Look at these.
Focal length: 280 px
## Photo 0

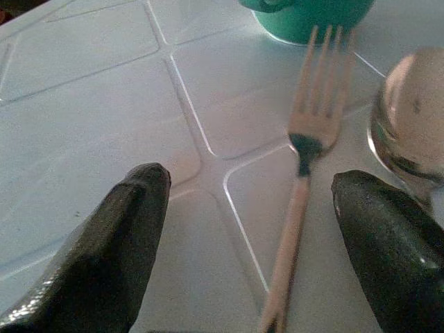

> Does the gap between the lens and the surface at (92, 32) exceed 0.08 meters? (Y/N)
Y
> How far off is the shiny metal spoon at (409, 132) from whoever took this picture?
The estimated depth of the shiny metal spoon at (409, 132) from the camera is 0.11 meters.
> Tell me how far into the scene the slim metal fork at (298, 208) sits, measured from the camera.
The slim metal fork at (298, 208) appears at a camera distance of 0.10 meters.
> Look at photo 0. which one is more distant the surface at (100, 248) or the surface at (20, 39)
Between the surface at (100, 248) and the surface at (20, 39), the greater distance from the camera belongs to the surface at (20, 39).
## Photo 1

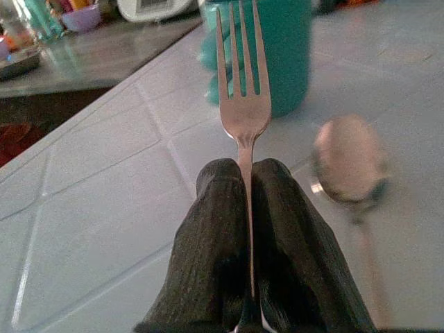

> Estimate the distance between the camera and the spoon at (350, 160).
The distance from the camera to the spoon at (350, 160) is 0.16 meters.
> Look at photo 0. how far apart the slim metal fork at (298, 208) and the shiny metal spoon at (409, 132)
The distance from the slim metal fork at (298, 208) to the shiny metal spoon at (409, 132) is 0.06 meters.
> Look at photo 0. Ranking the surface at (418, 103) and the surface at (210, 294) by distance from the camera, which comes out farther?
Of the surface at (418, 103) and the surface at (210, 294), the one with the larger depth is the surface at (418, 103).
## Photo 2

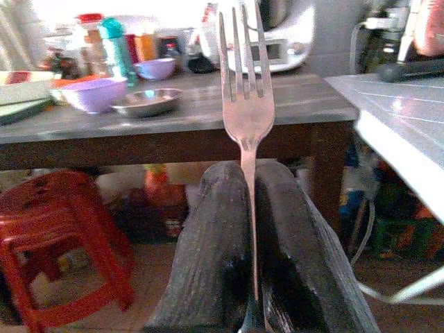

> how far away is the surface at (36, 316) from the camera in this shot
In camera coordinates, the surface at (36, 316) has a depth of 0.90 meters.
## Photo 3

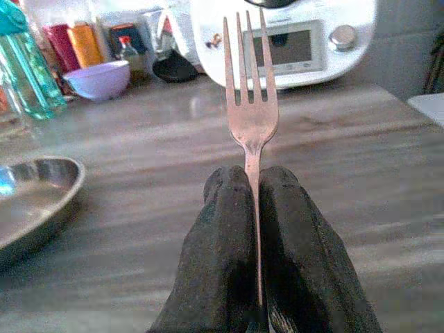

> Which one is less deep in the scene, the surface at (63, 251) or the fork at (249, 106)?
From the camera's viewpoint, the closer of the surface at (63, 251) and the fork at (249, 106) is the fork at (249, 106).
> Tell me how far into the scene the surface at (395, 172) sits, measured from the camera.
Measured from the camera, the surface at (395, 172) is 0.22 meters away.
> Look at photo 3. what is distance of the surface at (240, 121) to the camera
The distance between the camera and the surface at (240, 121) comes out to 0.12 meters.
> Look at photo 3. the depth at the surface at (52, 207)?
The depth of the surface at (52, 207) is 0.24 meters.
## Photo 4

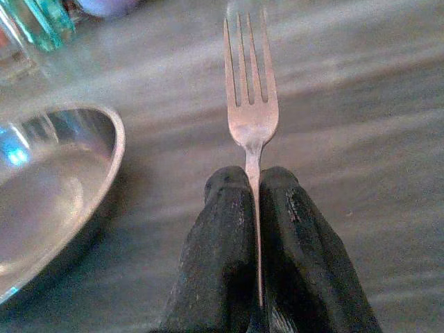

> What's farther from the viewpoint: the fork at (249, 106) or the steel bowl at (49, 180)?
From the camera's viewpoint, the farther of the fork at (249, 106) and the steel bowl at (49, 180) is the steel bowl.
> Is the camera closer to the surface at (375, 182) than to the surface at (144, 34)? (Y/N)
Y
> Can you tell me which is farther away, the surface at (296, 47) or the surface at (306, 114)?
Of the surface at (296, 47) and the surface at (306, 114), the camera is farther from the surface at (296, 47).
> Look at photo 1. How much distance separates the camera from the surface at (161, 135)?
The distance between the camera and the surface at (161, 135) comes out to 0.27 meters.
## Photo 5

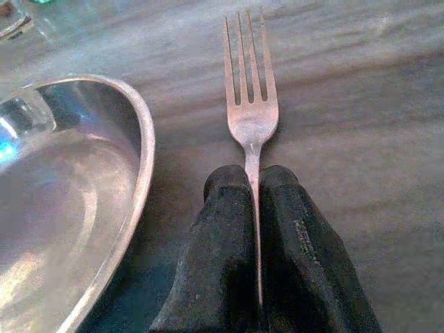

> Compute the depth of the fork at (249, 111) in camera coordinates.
In this image, the depth of the fork at (249, 111) is roughly 0.13 meters.
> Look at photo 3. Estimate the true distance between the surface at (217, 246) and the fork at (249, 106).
A string stretched from the surface at (217, 246) to the fork at (249, 106) would measure 0.08 meters.
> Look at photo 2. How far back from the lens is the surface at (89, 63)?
Measured from the camera, the surface at (89, 63) is 1.11 meters away.
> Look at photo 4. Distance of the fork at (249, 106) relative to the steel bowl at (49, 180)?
The actual distance between the steel bowl at (49, 180) and the fork at (249, 106) is close to 0.14 meters.
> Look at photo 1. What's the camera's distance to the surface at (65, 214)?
The surface at (65, 214) is at a depth of 0.20 meters.
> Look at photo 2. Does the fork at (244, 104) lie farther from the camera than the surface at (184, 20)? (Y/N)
N
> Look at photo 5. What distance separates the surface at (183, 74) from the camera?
The distance between the lens and the surface at (183, 74) is 0.17 meters.
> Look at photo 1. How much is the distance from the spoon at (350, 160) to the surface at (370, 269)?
The segment joining the spoon at (350, 160) and the surface at (370, 269) has a length of 0.06 meters.
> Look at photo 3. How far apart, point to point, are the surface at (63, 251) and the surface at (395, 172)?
From the surface at (63, 251) to the surface at (395, 172) it is 0.26 meters.
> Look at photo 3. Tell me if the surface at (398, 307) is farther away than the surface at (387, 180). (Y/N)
N
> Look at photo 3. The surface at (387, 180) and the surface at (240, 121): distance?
The surface at (387, 180) and the surface at (240, 121) sit about 0.16 meters from each other.
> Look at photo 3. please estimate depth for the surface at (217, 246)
The camera sees the surface at (217, 246) at a depth of 0.06 meters.
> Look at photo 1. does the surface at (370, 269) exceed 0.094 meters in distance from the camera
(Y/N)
Y
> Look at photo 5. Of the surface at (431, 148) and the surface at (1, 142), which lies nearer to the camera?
Of the surface at (431, 148) and the surface at (1, 142), the one in front from the camera's view is the surface at (431, 148).
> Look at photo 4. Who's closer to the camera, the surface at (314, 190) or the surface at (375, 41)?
Weighing the surface at (314, 190) against the surface at (375, 41) for camera distance, the nearer is the surface at (314, 190).
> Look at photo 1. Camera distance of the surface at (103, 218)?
Looking through the camera, the surface at (103, 218) is about 0.18 meters away.
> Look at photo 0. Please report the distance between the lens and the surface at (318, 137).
The distance from the camera to the surface at (318, 137) is 0.12 meters.
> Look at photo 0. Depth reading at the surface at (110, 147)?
The distance from the camera to the surface at (110, 147) is 0.13 meters.
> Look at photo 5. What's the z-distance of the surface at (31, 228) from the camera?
Along the camera's viewing axis, the surface at (31, 228) is 0.13 meters out.
